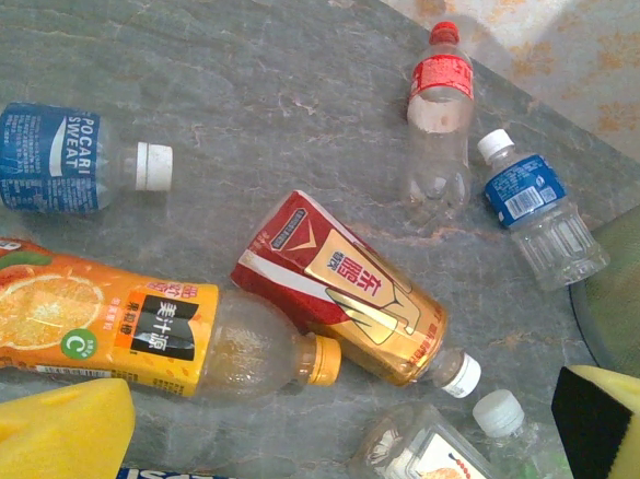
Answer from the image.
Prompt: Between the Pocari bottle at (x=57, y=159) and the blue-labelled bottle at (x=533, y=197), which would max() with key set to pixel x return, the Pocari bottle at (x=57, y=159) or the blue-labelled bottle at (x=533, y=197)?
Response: The blue-labelled bottle.

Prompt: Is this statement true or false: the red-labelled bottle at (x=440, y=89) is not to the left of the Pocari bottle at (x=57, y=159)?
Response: True.

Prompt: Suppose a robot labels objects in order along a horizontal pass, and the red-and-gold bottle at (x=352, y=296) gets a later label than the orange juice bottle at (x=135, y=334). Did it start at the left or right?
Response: Left.

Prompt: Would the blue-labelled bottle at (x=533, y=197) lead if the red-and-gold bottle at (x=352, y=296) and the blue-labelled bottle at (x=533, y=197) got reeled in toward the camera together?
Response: No.

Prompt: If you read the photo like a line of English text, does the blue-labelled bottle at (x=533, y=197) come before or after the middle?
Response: After.

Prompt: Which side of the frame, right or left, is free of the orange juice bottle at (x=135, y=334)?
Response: Right.

